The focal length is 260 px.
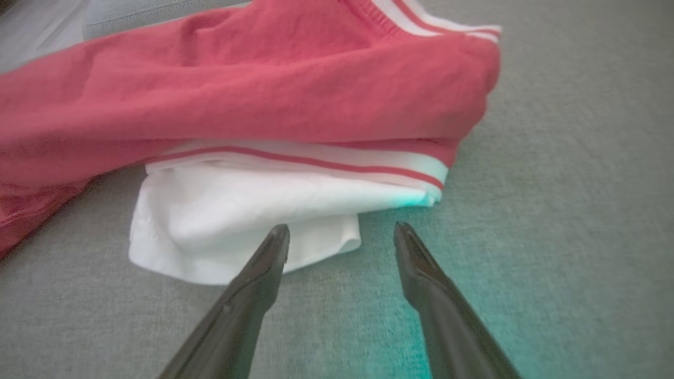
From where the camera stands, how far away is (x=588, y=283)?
10.6 centimetres

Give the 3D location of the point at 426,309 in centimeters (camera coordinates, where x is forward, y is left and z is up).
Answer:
(7.4, -2.6, -2.8)

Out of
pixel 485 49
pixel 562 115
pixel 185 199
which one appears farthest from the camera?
pixel 562 115

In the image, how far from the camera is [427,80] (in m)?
0.10

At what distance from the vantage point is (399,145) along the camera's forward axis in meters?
0.12

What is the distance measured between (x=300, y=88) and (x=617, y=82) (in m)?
0.20

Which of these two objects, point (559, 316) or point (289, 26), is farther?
point (289, 26)

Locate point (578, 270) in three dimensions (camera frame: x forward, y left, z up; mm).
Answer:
(108, -104, -26)

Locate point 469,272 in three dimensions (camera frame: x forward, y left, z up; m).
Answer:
(0.112, -0.057, -0.027)

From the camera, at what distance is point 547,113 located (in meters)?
0.14

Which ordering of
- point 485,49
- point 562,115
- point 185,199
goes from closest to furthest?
1. point 485,49
2. point 185,199
3. point 562,115

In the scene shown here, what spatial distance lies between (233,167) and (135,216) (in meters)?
0.05

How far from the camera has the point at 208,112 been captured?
0.338ft

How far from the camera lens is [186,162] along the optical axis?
0.12m

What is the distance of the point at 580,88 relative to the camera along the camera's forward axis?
15.2 centimetres

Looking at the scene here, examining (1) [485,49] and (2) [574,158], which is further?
(2) [574,158]

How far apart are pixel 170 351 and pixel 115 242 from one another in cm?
6.7

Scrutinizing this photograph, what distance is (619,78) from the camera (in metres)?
0.15

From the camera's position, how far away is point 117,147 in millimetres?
117

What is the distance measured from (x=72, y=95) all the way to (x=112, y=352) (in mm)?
128

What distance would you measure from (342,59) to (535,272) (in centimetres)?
12.0

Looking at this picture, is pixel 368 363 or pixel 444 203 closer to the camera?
pixel 368 363

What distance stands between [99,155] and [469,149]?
183 mm
